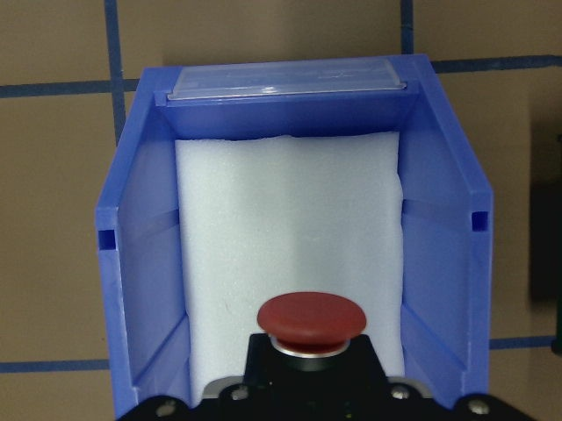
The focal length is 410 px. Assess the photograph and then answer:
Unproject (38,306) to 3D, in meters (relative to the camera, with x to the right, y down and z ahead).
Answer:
(-0.212, 0.082, 0.351)

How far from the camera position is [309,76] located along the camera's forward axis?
10.97 inches

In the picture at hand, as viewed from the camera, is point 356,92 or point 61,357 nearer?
point 356,92

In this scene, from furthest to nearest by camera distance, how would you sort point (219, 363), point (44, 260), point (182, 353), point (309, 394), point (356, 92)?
point (44, 260) → point (219, 363) → point (182, 353) → point (356, 92) → point (309, 394)

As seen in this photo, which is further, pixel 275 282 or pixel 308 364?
pixel 275 282

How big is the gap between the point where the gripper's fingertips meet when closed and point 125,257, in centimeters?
11.6

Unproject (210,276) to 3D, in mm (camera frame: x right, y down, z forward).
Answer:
(-57, 50, 318)

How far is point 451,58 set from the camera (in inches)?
13.11

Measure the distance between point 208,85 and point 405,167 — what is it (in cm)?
15.2

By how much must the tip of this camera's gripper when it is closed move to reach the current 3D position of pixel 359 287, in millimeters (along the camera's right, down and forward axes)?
(47, 1, 159)

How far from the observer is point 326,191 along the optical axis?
0.312m

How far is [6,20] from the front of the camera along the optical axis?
1.076ft

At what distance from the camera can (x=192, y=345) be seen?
324 millimetres

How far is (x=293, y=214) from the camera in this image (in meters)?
0.313

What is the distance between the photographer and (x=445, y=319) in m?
0.241

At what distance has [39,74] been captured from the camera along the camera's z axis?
33.2 centimetres

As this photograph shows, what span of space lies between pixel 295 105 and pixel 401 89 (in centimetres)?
7.1

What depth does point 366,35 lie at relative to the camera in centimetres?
33.1

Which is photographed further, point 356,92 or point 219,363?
point 219,363

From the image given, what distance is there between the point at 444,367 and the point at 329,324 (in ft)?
0.469

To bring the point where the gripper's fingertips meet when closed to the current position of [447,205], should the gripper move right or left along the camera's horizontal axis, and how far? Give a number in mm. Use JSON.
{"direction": "right", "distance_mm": 81}

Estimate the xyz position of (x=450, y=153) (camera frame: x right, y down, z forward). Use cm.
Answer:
(9.1, -3.2, 22.2)

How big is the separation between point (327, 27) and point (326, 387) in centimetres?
28.8

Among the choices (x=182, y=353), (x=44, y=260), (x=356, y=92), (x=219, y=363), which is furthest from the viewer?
(x=44, y=260)

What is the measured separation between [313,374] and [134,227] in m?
0.142

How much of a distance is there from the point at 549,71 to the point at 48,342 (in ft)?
1.584

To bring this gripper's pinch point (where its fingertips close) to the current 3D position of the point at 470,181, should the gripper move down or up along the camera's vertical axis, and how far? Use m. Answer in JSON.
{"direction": "up", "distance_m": 0.073}
